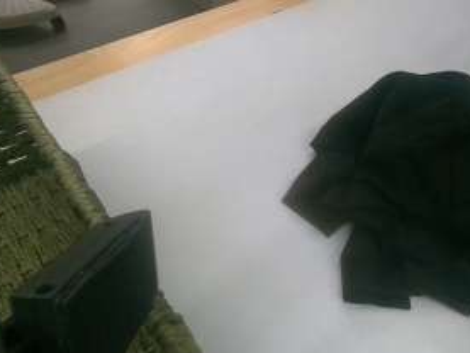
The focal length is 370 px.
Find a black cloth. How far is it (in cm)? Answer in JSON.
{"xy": [438, 150], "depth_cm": 23.5}
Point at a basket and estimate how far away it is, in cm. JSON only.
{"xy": [11, 206], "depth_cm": 26.0}
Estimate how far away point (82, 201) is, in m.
0.129
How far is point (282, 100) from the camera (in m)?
0.362
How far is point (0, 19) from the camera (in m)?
1.413
